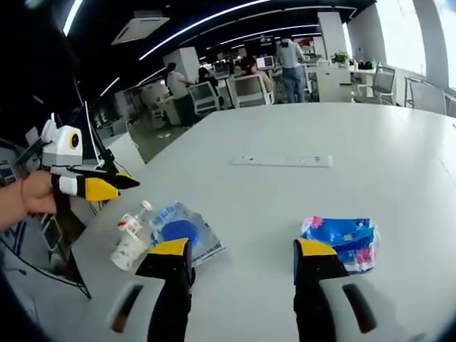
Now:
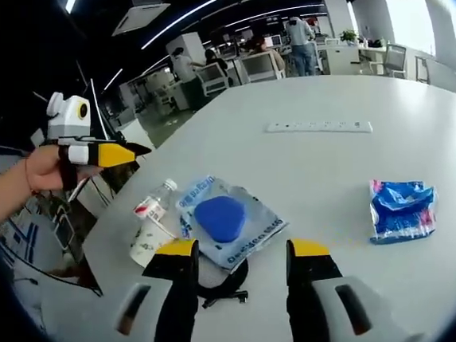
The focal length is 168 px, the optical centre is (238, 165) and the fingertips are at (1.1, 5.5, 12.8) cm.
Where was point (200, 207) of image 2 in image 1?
[167, 227]
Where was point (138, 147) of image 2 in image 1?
[122, 178]
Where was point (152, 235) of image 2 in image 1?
[128, 245]
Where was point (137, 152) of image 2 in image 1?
[121, 185]
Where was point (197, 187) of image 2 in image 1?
[167, 210]
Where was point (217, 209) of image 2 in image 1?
[178, 230]
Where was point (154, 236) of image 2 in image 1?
[130, 246]
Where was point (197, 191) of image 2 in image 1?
[166, 213]
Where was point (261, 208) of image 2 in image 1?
[210, 233]
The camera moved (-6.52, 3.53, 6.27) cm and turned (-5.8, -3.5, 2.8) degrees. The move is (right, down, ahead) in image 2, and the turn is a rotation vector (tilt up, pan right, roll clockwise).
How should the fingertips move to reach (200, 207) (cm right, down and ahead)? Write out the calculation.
In image 1: (167, 227)
Lens distortion: too large to triangulate
Depth by eye ≈ 29.7 cm
Right of the camera ≈ -6.9 cm
Down from the camera ≈ 7.8 cm
From the fingertips = (right, down, depth) - fingertips = (-6.9, 7.8, 29.7) - (1.1, 5.5, 12.8) = (-8.0, 2.3, 16.9) cm
Is that point where the fingertips would close? no
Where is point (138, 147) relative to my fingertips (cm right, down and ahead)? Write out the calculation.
In image 1: (122, 178)
Lens distortion: too large to triangulate
Depth by eye ≈ 24.6 cm
Right of the camera ≈ -16.8 cm
Down from the camera ≈ -3.0 cm
From the fingertips = (right, down, depth) - fingertips = (-16.8, -3.0, 24.6) - (1.1, 5.5, 12.8) = (-17.9, -8.5, 11.8) cm
Is that point where the fingertips would close? no
